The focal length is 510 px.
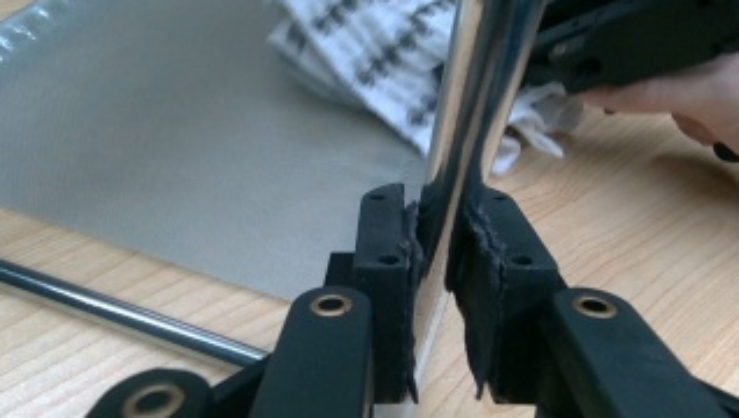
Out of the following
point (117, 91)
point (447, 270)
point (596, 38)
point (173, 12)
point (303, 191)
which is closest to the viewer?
point (447, 270)

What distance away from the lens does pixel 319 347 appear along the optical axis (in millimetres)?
65

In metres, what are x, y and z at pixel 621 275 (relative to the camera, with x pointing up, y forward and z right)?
(-0.028, 0.212, 0.107)

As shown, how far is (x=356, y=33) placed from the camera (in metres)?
0.25

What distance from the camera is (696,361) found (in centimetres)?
18.8

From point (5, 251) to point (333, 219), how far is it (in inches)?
5.04

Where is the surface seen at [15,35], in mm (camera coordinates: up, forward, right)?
(97, 285, -199)

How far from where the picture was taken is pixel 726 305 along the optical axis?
20.5cm

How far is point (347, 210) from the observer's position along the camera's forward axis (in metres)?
0.22

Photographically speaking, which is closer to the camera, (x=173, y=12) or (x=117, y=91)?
(x=117, y=91)

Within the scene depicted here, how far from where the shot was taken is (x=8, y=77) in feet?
0.86

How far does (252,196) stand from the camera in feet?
0.74

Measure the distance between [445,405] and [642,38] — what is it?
14.7 centimetres

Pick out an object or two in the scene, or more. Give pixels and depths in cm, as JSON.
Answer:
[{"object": "corner post", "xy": [482, 68], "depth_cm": 7.2}]

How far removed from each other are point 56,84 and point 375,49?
165mm

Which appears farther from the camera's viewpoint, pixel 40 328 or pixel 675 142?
pixel 675 142

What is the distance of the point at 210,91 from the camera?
0.878 feet

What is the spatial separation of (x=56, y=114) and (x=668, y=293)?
0.29m
